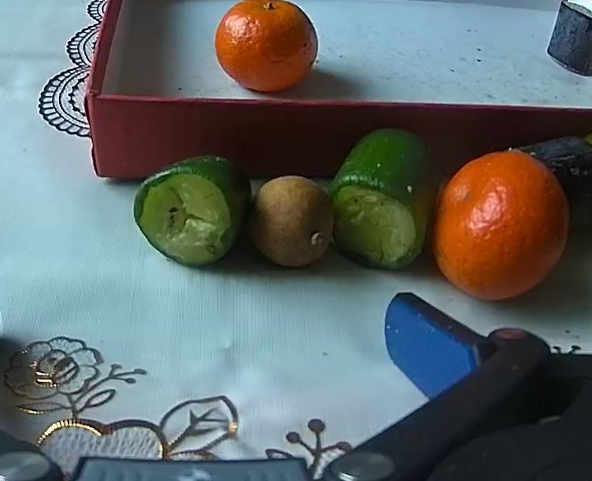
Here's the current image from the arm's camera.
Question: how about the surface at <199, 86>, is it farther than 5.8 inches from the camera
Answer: yep

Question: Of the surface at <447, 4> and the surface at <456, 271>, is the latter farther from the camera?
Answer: nope

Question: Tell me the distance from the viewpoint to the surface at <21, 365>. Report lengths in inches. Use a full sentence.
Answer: The surface at <21, 365> is at a depth of 5 inches.

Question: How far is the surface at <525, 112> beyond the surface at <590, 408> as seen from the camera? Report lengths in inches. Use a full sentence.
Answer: Along the optical axis, the surface at <525, 112> is offset behind the surface at <590, 408> by 5 inches.

